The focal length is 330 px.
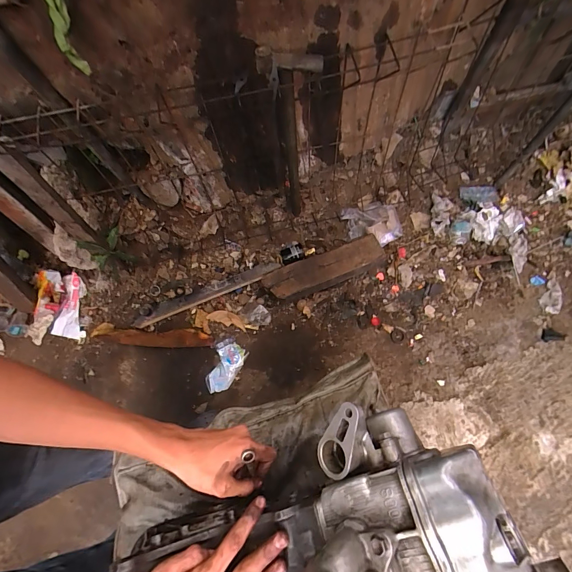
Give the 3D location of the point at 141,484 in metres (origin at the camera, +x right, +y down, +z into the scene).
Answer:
(-0.235, 0.322, 0.527)

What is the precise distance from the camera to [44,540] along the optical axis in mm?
926

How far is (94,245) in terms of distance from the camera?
103.2 cm

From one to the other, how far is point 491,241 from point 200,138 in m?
1.116

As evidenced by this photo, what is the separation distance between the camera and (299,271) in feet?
3.813

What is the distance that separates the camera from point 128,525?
0.498 m

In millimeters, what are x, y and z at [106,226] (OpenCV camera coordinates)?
(-608, -202, 1102)

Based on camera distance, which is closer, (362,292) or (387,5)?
(387,5)

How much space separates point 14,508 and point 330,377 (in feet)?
1.714

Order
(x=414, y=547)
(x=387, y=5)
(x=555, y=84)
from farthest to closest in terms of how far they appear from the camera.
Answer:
1. (x=555, y=84)
2. (x=387, y=5)
3. (x=414, y=547)

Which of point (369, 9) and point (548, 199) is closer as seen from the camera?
point (369, 9)

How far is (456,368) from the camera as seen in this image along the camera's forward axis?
1.110 metres

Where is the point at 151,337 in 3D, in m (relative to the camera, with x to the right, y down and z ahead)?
(-0.472, 0.182, 1.143)

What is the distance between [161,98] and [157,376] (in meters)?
0.860

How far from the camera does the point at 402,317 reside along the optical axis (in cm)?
118.2

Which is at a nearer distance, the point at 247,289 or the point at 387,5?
the point at 387,5

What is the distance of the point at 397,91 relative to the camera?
88.1 centimetres

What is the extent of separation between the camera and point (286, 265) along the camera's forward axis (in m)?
1.189

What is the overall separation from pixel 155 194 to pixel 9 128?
375 mm

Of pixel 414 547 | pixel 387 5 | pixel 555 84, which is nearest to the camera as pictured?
pixel 414 547

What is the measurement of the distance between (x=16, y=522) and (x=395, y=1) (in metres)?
1.637

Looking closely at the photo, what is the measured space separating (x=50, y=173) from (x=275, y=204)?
746 mm

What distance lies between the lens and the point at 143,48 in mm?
661
